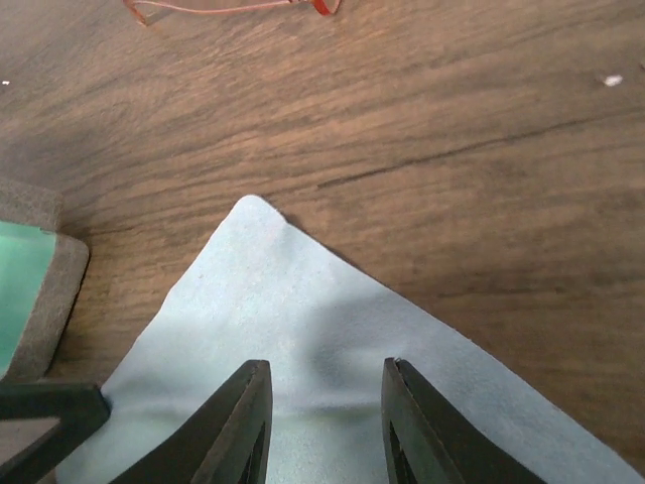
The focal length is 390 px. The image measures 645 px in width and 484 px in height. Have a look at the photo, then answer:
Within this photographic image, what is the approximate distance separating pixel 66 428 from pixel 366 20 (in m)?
0.182

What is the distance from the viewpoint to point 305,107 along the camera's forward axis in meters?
0.144

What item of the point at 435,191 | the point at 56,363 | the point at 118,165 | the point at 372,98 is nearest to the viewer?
the point at 435,191

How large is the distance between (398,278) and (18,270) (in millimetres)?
214

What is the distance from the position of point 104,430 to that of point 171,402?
0.036 metres

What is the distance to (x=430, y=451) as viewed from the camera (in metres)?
0.063

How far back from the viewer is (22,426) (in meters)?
0.174

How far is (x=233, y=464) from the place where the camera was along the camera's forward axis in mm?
67

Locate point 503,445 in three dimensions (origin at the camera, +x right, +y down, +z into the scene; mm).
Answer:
(40, 44, 84)

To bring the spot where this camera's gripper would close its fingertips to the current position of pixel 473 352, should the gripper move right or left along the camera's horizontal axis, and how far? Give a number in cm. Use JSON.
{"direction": "right", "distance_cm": 3.5}

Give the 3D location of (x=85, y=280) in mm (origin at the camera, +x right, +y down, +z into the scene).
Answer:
(-110, 18, 182)

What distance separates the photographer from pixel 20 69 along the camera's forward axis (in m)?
0.315

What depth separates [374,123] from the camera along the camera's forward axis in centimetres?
12.6

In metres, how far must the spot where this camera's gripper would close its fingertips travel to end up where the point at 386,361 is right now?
0.015

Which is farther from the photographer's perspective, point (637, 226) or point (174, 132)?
point (174, 132)

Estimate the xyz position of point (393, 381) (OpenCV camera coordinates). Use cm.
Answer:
(1.6, 3.0, 8.4)

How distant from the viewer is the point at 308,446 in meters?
0.106

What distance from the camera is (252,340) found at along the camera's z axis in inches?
4.93

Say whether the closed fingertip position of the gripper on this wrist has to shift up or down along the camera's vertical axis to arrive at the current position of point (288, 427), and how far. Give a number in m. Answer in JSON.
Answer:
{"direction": "down", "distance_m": 0.018}

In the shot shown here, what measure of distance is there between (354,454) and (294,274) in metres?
0.053

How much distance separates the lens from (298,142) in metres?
0.140

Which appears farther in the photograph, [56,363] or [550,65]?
[56,363]

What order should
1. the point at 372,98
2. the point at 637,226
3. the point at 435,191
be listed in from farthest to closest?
the point at 372,98 → the point at 435,191 → the point at 637,226

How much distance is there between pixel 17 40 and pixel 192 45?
26.2 centimetres

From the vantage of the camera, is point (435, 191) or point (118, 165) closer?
point (435, 191)

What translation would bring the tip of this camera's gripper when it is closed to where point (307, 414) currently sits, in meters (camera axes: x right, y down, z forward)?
(-0.005, 0.013, 0.013)

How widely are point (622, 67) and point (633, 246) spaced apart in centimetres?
4.5
